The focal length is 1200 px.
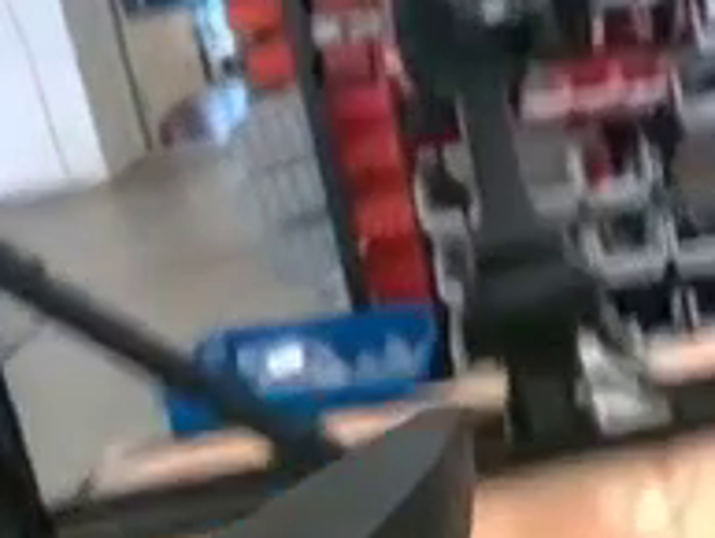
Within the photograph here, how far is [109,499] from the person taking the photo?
90.3 centimetres

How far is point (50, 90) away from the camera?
5.500 meters

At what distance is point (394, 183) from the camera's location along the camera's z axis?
281.3cm

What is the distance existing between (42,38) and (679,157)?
3.724m

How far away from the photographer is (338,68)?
2.815 m

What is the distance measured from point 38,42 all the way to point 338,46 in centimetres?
298.6

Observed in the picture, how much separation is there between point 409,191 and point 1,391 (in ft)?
6.506

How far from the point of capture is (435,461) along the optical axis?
92 mm

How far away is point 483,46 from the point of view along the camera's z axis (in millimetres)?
551

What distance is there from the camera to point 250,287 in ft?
13.298

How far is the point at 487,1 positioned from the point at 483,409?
1.310 feet

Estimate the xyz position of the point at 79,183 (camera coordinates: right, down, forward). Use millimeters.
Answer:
(-1173, -378, 5654)

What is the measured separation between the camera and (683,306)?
2.411m

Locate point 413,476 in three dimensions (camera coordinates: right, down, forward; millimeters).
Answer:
(4, 15, 89)

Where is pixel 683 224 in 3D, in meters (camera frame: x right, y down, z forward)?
(0.667, -0.091, 2.395)

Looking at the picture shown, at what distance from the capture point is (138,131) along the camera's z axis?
5514 millimetres
